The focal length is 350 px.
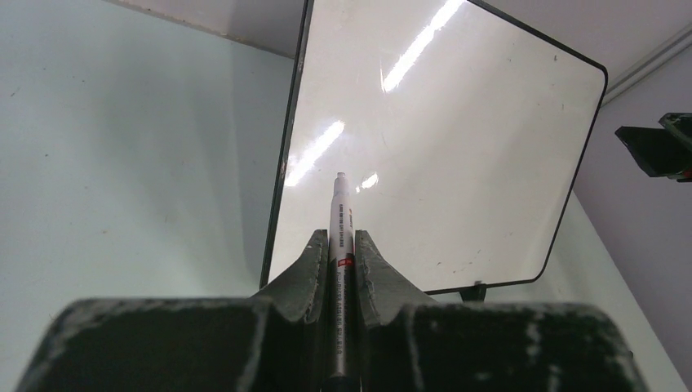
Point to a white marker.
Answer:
(340, 214)

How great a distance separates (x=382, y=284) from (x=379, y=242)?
25.5 centimetres

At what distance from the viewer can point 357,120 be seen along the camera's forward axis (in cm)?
29.4

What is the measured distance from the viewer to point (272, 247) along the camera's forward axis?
0.29m

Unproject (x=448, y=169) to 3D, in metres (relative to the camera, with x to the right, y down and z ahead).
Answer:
(0.101, -0.027, 0.357)

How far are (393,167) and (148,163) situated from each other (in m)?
0.24

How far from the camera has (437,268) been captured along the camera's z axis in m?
0.39

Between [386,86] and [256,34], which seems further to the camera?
[256,34]

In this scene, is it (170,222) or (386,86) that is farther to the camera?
(170,222)

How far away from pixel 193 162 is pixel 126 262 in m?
0.12

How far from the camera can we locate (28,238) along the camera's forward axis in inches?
10.48

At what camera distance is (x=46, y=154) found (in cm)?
30.4

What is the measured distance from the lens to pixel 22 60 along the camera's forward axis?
1.111 ft

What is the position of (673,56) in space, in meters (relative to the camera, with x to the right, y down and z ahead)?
(0.644, -0.277, 0.690)

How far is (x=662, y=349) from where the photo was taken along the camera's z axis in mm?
620

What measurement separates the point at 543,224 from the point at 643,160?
0.531 ft

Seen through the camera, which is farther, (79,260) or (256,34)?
(256,34)

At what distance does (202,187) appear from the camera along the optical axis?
360 millimetres
